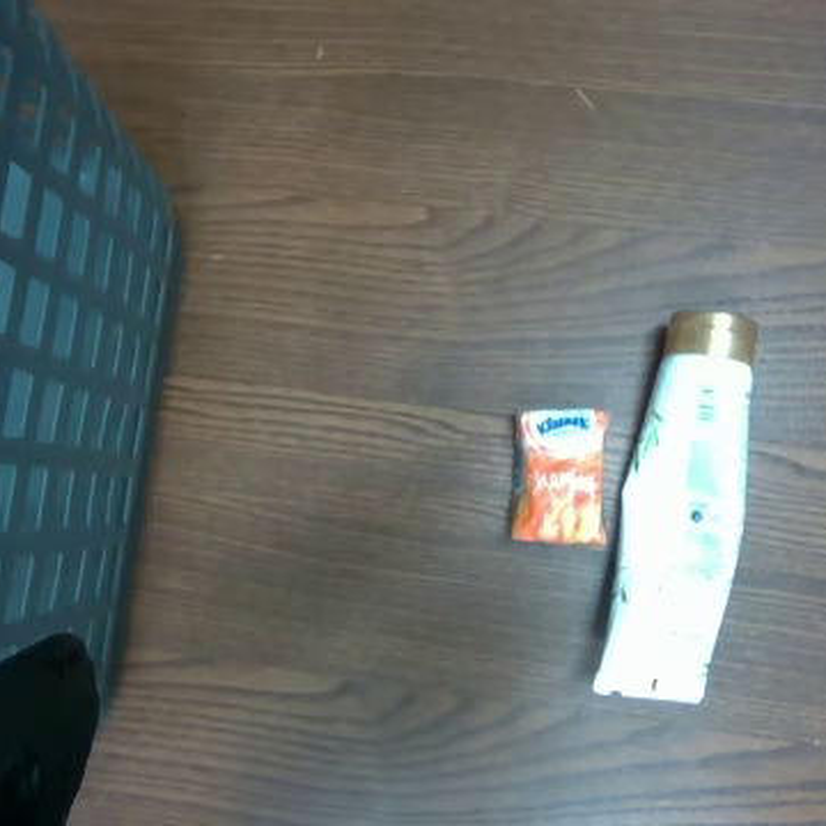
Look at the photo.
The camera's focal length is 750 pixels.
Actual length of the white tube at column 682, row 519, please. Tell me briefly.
Looks like 209 mm.
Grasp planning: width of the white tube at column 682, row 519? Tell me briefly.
63 mm, roughly.
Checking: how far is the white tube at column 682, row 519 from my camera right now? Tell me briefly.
It's about 395 mm away.
